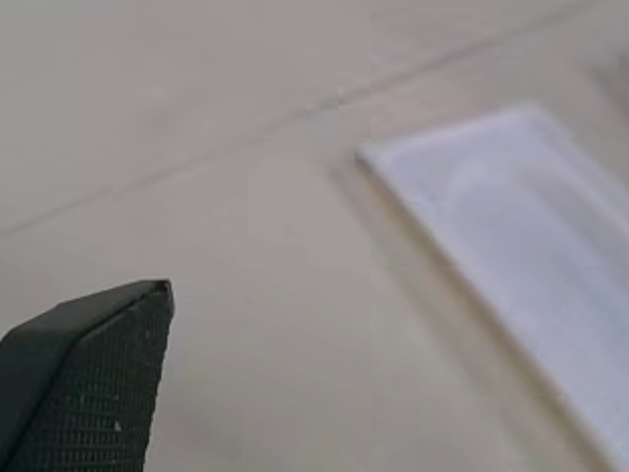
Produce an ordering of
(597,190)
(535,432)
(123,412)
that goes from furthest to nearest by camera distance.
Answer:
(597,190), (535,432), (123,412)

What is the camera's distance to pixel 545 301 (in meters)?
0.26

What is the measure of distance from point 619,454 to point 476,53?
0.635 ft

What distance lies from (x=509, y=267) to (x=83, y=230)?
141mm

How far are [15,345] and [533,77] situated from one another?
1.010ft

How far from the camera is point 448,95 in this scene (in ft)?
1.08

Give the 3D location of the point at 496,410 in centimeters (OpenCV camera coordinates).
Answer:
(5.4, 5.2, 23.3)

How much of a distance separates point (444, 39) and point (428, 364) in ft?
0.57

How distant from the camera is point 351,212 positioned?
27.7 cm

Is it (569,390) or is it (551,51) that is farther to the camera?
(551,51)

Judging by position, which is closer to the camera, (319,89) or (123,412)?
(123,412)

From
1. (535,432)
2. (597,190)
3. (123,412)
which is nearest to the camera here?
(123,412)

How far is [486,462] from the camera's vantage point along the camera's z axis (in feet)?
0.72

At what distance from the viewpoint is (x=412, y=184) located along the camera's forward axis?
0.29 m

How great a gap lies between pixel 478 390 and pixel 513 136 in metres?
0.12

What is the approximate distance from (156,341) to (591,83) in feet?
0.98

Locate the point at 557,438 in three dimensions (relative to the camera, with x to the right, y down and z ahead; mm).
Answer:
(72, 60, 228)

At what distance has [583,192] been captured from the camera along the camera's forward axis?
300 mm

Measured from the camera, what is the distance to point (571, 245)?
28.0cm

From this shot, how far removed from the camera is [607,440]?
0.754ft

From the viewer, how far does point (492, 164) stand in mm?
304

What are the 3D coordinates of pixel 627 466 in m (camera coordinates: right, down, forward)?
(0.091, 0.068, 0.225)
